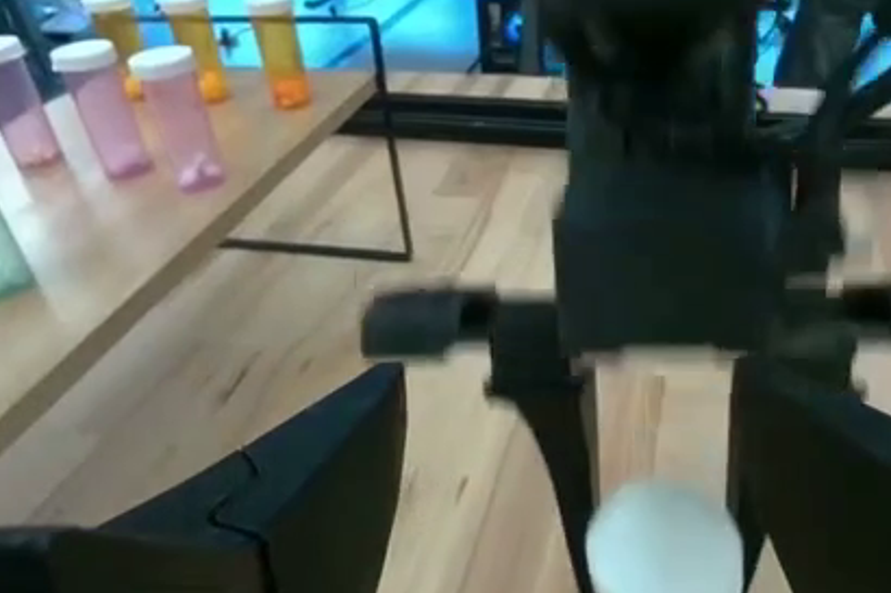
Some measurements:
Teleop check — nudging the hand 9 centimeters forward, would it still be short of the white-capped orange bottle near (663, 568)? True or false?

False.

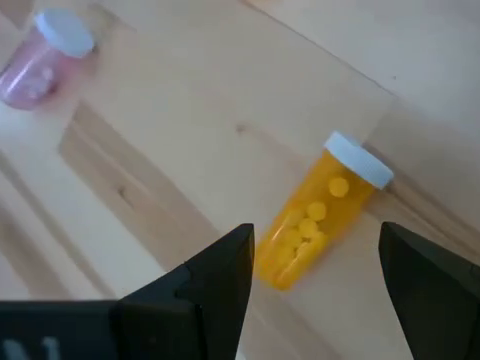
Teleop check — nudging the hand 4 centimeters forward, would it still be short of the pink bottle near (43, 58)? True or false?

True.

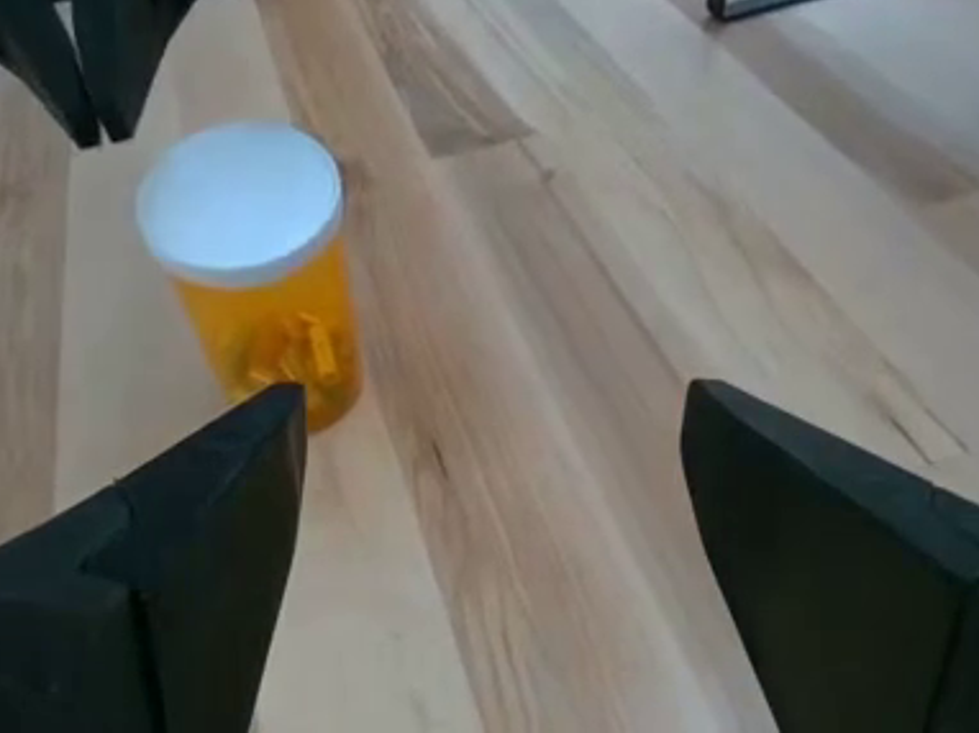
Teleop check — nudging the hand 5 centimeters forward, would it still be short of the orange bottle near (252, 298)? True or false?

True.

